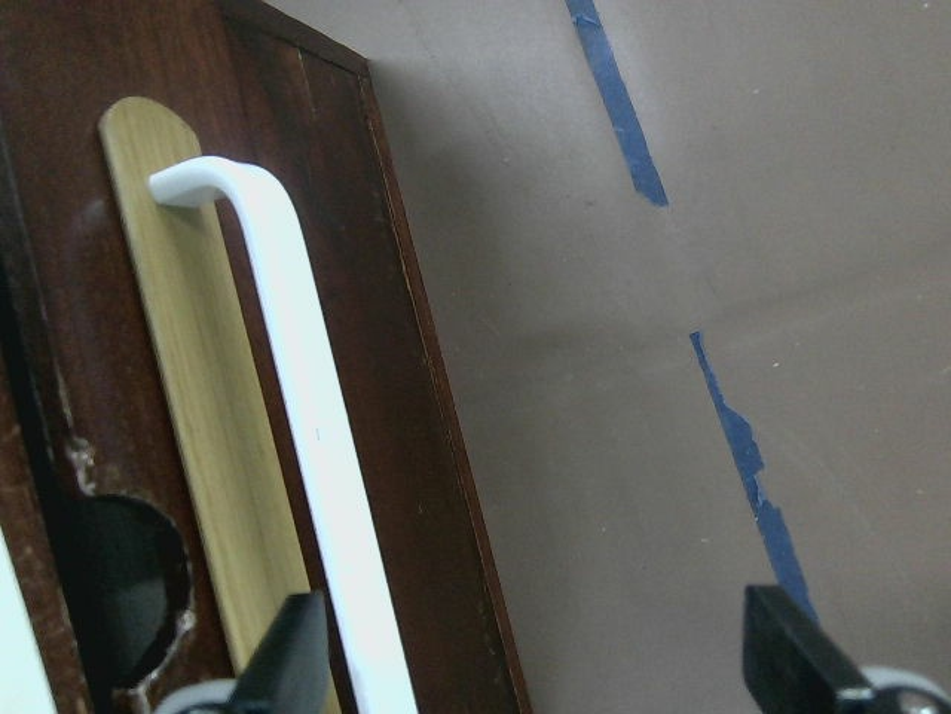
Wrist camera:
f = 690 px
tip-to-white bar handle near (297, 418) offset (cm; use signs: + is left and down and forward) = (5.3, -4.5, 0.0)
